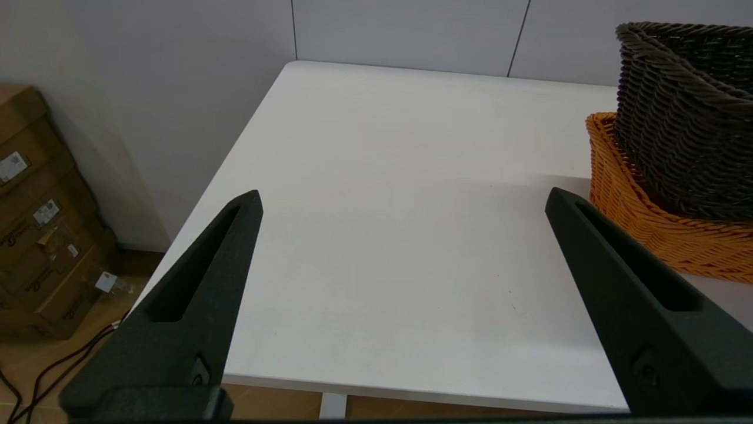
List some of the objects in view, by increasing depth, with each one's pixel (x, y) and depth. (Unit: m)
1. dark brown wicker basket: [685, 118]; 0.290 m
2. orange wicker basket: [717, 249]; 0.322 m
3. brown cardboard box: [22, 154]; 0.770 m
4. brown cardboard box: [15, 202]; 0.776 m
5. brown cardboard box: [43, 266]; 0.869 m
6. brown cardboard box: [70, 200]; 0.904 m
7. brown cardboard box: [57, 317]; 0.932 m

